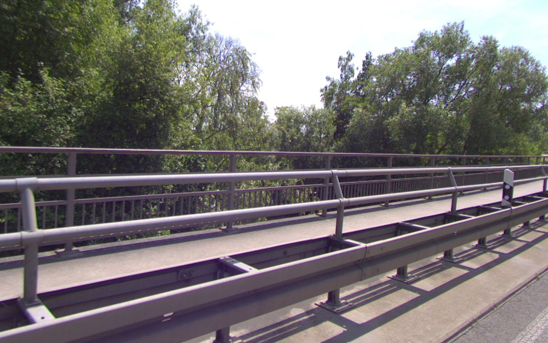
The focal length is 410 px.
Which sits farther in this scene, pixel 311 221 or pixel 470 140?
pixel 311 221

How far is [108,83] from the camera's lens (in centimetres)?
953

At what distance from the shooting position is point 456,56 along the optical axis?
38.6 m

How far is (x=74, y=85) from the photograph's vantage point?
31.3ft

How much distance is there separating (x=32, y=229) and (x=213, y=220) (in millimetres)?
5134

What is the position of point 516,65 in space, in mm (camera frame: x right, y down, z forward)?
(19736, -8419, 35501)

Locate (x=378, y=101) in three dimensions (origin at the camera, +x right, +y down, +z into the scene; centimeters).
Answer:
(960, -631, 3902)

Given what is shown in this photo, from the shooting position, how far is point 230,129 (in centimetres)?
1439

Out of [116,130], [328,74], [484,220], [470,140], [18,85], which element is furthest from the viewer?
[328,74]

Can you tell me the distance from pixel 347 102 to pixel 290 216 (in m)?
38.2

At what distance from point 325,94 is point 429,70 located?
54.0 ft

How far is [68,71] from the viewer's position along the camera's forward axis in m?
10.1

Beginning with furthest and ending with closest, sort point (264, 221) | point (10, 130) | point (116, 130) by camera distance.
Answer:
point (264, 221) → point (116, 130) → point (10, 130)

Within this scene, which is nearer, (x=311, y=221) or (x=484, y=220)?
(x=484, y=220)

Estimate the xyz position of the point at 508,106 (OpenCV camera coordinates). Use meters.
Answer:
(19.92, -5.41, 37.03)

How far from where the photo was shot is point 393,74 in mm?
37982

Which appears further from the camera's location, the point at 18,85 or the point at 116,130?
the point at 116,130

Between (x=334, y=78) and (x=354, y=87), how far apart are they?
11.0ft

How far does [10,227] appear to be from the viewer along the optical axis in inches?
299

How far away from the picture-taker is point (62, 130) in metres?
8.97

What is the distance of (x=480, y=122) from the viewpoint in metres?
35.3

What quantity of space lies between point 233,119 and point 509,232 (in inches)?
356

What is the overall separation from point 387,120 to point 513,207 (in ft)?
92.8
